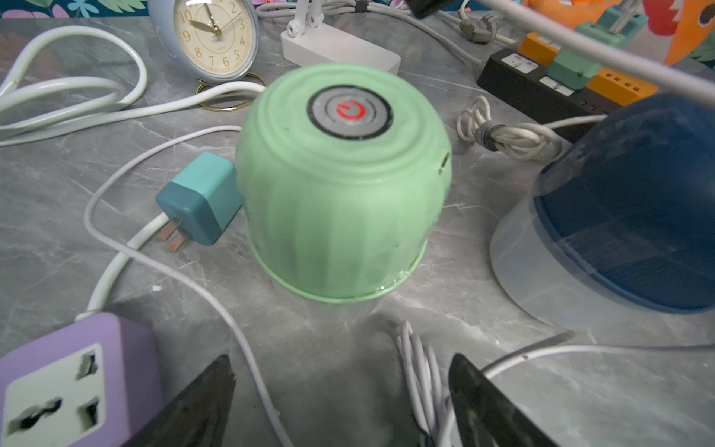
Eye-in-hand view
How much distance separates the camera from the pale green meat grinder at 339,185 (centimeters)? 7.2
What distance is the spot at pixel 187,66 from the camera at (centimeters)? 22.5
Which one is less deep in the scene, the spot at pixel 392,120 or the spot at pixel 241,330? spot at pixel 392,120
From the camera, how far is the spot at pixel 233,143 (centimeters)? 23.5
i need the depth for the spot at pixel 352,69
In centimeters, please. 9.9
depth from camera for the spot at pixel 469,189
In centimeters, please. 22.7
